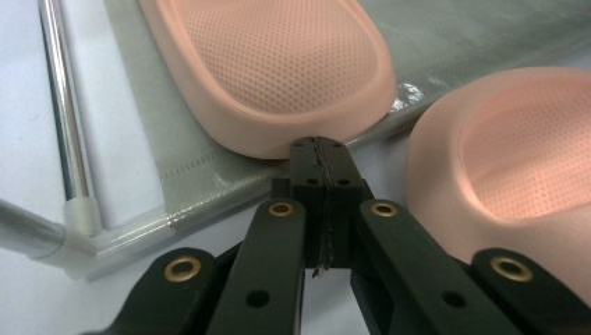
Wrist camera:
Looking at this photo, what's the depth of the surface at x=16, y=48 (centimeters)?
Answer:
roughly 16.2 cm
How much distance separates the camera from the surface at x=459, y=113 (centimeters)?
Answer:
roughly 9.8 cm
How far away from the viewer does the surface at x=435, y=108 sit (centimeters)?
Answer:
roughly 10.9 cm
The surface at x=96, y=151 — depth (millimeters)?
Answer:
roughly 133 mm
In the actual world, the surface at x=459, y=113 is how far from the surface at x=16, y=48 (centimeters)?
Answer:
roughly 21.9 cm
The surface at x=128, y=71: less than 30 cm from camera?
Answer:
yes
